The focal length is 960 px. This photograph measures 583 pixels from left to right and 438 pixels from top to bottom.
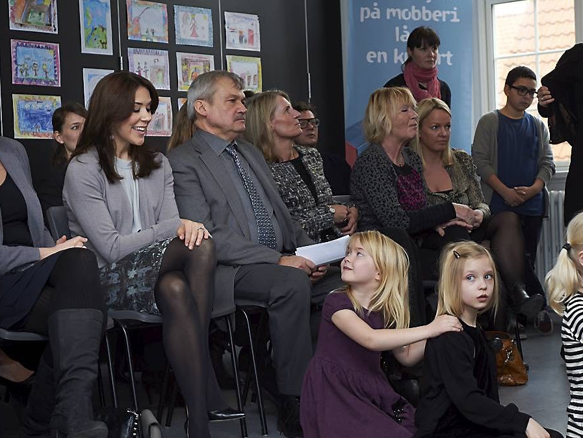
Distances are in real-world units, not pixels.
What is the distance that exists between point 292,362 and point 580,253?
1.12 m

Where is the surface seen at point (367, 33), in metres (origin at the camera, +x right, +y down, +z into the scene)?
(0.51, -1.25, 6.48)

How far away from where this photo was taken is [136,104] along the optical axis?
3.56 metres

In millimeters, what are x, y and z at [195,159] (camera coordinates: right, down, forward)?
(-373, -232, 3750)

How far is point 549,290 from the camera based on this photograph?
8.82 ft

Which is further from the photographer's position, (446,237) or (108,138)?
(446,237)

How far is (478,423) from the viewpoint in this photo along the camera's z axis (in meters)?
2.47

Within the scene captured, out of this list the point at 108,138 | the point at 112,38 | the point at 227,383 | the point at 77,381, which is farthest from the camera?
the point at 112,38

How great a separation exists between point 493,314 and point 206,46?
115 inches

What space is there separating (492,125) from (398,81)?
63 centimetres

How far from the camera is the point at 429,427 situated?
8.44 ft

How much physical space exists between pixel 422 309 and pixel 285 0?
142 inches

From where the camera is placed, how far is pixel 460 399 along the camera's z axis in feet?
8.14

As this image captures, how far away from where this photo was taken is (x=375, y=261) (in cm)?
293

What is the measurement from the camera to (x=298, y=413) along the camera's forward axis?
131 inches

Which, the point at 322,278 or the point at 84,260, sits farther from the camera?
the point at 322,278

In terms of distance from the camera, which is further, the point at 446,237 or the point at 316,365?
the point at 446,237

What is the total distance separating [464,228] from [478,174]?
4.90 ft

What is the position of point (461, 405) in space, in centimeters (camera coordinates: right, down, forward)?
(44, 48, 248)

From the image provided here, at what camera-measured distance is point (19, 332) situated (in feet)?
9.69

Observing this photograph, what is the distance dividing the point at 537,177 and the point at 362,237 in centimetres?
311

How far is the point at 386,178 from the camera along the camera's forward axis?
4301mm

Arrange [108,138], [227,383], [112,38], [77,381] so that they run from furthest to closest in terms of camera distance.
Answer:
1. [112,38]
2. [227,383]
3. [108,138]
4. [77,381]
